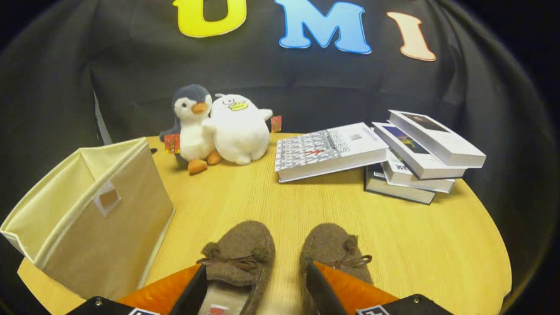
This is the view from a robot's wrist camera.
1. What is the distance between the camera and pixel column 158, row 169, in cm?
About 51.8 cm
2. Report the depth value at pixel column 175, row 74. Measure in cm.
About 69.5 cm
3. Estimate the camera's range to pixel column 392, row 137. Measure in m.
About 0.447 m
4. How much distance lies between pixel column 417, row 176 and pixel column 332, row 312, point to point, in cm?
About 36.6 cm
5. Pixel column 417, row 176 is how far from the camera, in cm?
About 34.4 cm
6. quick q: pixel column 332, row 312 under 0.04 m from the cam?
No
